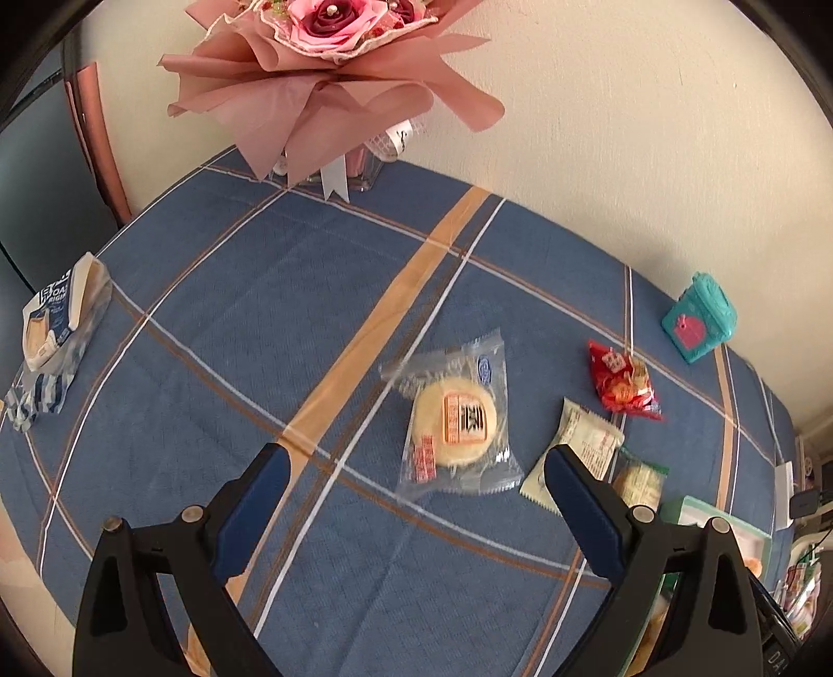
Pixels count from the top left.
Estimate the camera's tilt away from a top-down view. ~32 deg
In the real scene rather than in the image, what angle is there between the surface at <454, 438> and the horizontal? ~29 deg
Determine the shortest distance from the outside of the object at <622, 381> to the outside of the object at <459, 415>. ~3.9 inches
